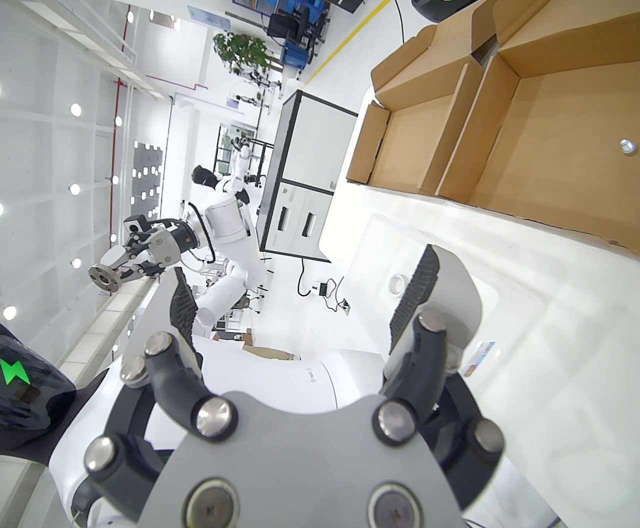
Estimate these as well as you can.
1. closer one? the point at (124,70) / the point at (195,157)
The point at (124,70)
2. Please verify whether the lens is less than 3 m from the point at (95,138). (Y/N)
N
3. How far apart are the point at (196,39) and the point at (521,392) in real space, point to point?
7.14 m
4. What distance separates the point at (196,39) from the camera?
4.87 m
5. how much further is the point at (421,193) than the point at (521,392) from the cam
0.17 m
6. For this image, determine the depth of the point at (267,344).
4.24 m
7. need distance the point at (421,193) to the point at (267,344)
4.25 m
